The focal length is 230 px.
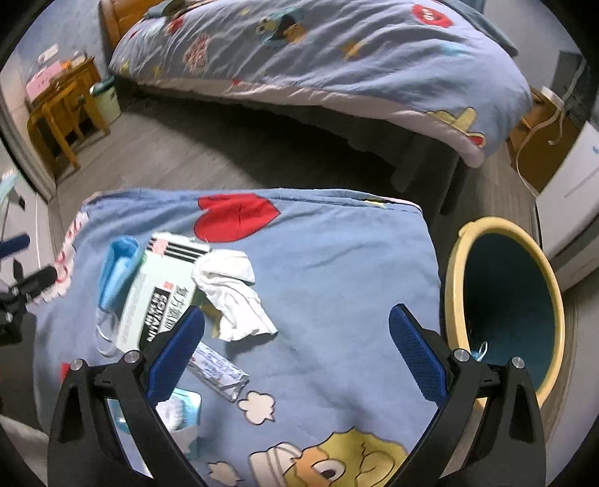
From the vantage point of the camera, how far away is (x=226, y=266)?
0.186 meters

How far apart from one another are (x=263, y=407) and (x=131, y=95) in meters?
1.778

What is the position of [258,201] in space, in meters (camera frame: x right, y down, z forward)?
(-0.041, -0.047, 0.242)

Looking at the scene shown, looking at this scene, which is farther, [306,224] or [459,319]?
[306,224]

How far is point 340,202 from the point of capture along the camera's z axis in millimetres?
248

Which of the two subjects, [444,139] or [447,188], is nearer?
[444,139]

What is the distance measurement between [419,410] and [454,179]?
40.1 cm

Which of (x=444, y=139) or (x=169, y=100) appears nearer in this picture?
(x=444, y=139)

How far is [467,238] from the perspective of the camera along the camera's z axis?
201 mm

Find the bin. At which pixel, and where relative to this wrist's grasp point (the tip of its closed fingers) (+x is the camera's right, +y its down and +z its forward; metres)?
(459, 292), offset (0.149, 0.007, 0.041)

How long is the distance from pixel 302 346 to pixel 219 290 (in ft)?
0.268

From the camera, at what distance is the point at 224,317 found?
0.167 meters

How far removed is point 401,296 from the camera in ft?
0.649

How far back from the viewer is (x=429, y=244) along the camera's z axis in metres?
0.228

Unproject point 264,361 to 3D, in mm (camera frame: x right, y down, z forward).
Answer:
(-27, 97, 174)

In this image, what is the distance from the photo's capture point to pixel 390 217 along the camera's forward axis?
241 millimetres

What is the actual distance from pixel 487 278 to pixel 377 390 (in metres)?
0.282

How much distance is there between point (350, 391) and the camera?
0.158m
